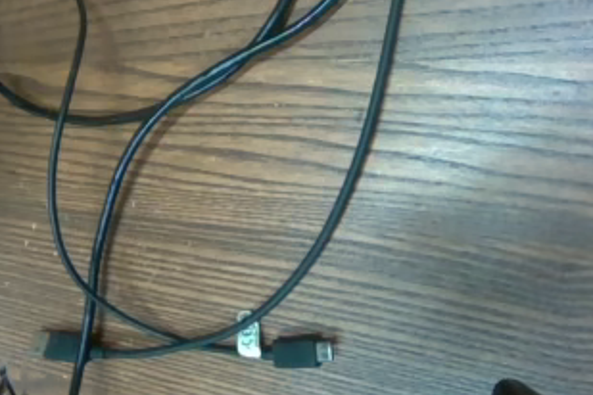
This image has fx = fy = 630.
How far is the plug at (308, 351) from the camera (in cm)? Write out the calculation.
Physical size: about 2.7 cm
Opposite edges: (271, 351), (332, 351)
Size in the image = 332 - 271 = 61 px
Depth = focal length * physical size / size in the image = 630 * 2.7 / 61 = 27.9 cm
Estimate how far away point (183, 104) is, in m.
0.287
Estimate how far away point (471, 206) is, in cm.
23.8
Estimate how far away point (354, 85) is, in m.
0.254
